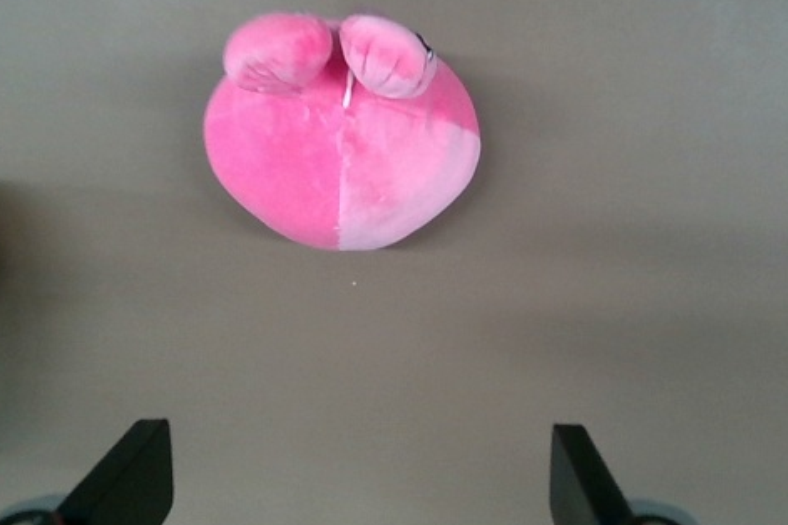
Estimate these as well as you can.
The toy at column 345, row 136 is roughly 184 millimeters across.
The camera sees the toy at column 345, row 136 at a depth of 375 millimeters.
